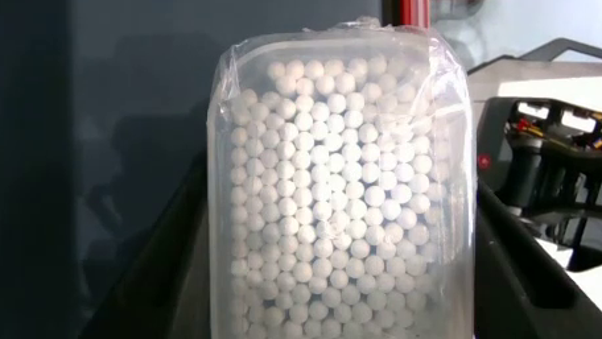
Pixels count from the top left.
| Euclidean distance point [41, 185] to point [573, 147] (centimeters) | 95.2 |
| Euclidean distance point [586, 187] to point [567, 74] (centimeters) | 22.2 |
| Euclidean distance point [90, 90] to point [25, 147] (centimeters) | 3.9 |
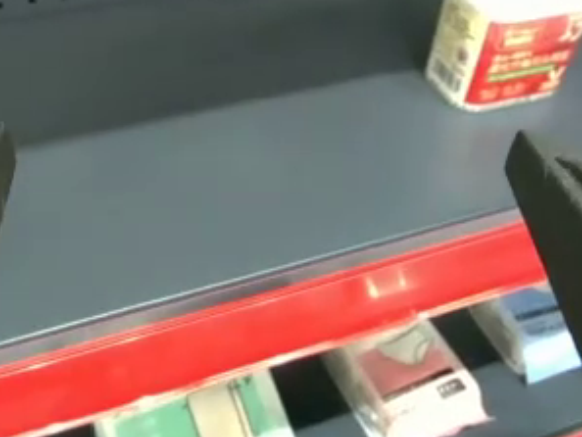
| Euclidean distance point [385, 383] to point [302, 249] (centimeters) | 40.6 |
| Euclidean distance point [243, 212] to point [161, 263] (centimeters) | 5.4 |
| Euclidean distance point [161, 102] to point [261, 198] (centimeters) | 10.5 |
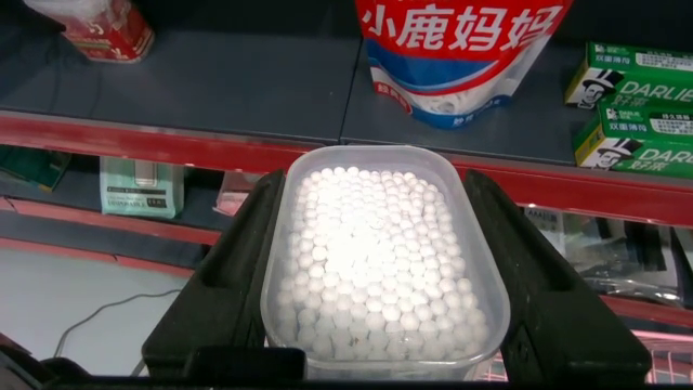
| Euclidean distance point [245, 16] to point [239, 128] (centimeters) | 15.6 |
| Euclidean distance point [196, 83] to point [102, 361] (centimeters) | 123.1 |
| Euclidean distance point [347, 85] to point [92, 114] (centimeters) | 26.6 |
